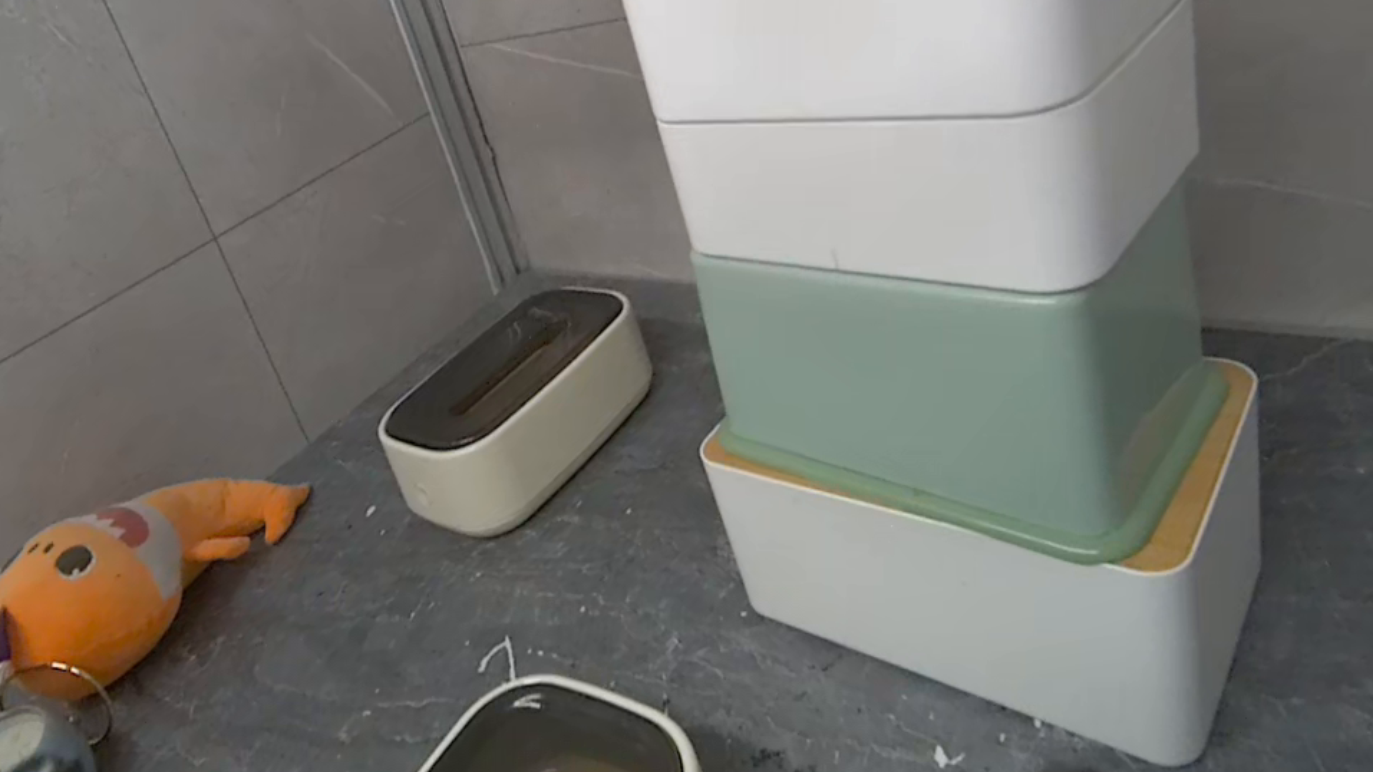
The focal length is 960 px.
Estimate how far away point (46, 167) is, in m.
0.744
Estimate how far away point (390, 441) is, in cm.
64.1
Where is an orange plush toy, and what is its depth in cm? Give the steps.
Location: (81, 603)
Edge pixels: (85, 516), (173, 618)
Size in pixels = √((173 − 85)² + (618 − 516)²) = 135 px
True size ≈ 8.4 cm
Distance = focal length × true size ÷ size in pixels = 960 × 8.4 ÷ 135 = 59.7 cm
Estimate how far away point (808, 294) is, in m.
0.388
